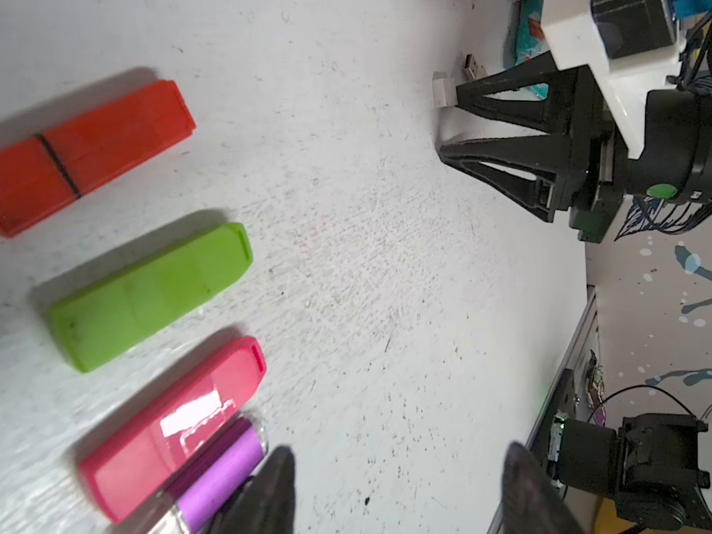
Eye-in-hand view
hand lined up w/ the pink drive located at (173, 427) to within 33 millimetres?
(A) Yes
(B) No
Answer:
B
hand lined up w/ the purple drive located at (208, 482) to within 36 millimetres?
(A) No
(B) Yes
Answer:
A
hand lined up w/ the green drive located at (151, 295) to within 40 millimetres?
(A) No
(B) Yes
Answer:
A
How far do I shift left or right to line up with the red drive located at (74, 159)?
(A) 79 millimetres to the right
(B) 79 millimetres to the left
Answer:
B
